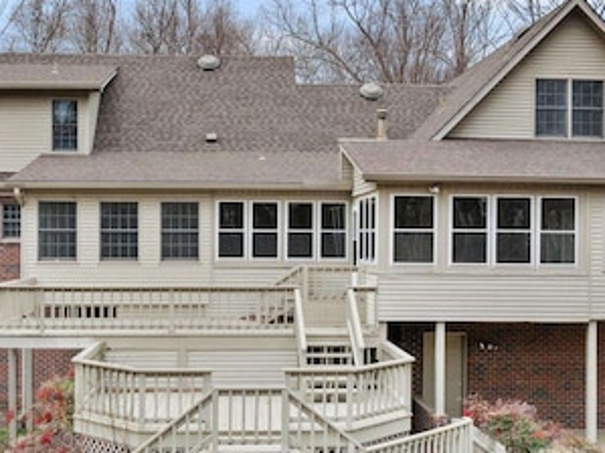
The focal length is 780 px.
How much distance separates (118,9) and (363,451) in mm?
36375

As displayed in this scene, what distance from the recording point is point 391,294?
15.1 metres

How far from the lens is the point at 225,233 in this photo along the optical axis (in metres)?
17.6

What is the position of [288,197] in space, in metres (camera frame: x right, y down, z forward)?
(-0.33, -0.63, 17.71)

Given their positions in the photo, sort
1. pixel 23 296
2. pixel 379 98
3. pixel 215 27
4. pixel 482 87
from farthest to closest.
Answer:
pixel 215 27 → pixel 379 98 → pixel 482 87 → pixel 23 296

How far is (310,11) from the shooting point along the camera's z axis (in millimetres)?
42706

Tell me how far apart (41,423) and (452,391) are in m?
9.16

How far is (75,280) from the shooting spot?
670 inches

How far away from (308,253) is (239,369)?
4373mm

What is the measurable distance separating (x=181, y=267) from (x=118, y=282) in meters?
1.42

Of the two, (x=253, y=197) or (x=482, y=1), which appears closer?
(x=253, y=197)

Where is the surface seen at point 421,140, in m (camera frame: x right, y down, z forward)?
(2.57, -1.82, 17.36)

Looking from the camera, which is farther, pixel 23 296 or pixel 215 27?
pixel 215 27

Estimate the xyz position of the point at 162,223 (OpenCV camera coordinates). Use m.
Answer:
(-3.14, -0.05, 17.45)

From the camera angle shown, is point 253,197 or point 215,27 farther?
point 215,27

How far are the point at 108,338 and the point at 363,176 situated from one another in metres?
5.60

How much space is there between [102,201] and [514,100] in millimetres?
9133

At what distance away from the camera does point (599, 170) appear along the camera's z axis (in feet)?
50.2

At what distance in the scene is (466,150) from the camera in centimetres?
1626

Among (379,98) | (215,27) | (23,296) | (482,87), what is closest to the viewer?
(23,296)

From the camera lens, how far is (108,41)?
134ft

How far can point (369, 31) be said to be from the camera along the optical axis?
140 feet

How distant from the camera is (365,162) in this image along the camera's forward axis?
1515 centimetres
